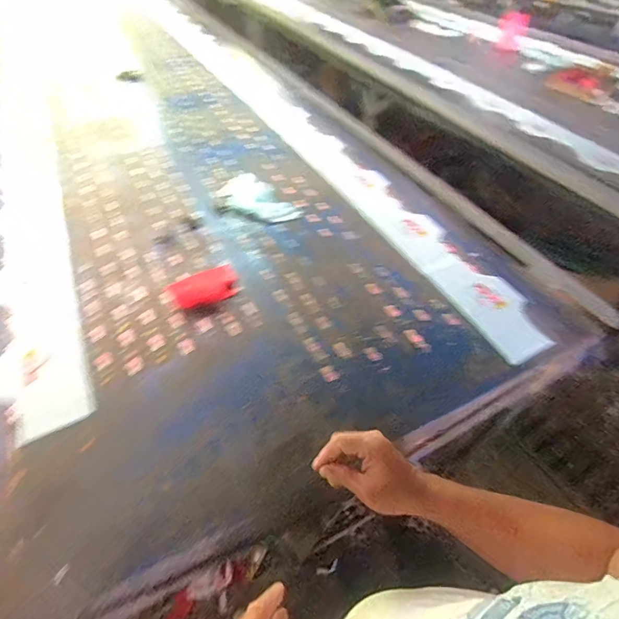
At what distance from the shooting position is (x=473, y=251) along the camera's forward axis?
3.330ft

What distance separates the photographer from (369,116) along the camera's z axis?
2.228m

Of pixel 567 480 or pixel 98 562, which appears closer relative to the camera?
pixel 98 562

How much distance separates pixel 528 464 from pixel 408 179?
4.572ft

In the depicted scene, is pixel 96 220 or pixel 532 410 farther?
pixel 532 410

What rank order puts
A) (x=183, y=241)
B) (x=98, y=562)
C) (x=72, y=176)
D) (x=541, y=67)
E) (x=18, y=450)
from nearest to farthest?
(x=98, y=562) < (x=18, y=450) < (x=183, y=241) < (x=72, y=176) < (x=541, y=67)

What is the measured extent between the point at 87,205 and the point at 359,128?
95.6cm

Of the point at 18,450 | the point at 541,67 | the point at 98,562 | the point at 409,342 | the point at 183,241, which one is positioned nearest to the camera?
the point at 98,562

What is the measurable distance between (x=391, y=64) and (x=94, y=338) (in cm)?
213.9

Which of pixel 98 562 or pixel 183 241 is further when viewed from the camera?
pixel 183 241

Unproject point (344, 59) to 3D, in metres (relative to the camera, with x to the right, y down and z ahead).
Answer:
(0.196, -1.393, 2.148)

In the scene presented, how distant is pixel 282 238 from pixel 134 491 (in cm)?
65.1

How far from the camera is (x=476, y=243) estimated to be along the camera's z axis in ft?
3.410

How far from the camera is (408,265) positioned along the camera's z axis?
3.092 feet

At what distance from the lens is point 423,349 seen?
801 millimetres

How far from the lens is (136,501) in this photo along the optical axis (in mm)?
618

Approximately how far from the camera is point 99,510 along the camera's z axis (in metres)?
0.599

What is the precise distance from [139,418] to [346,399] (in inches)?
14.85

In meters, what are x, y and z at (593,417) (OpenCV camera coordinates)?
(1.297, 0.494, 1.759)

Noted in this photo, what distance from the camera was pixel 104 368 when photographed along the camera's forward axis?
743 millimetres

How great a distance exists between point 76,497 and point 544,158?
5.216 feet

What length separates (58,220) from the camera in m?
1.065

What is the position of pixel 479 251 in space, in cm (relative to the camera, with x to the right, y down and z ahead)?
(45.1, -15.4, 101.9)
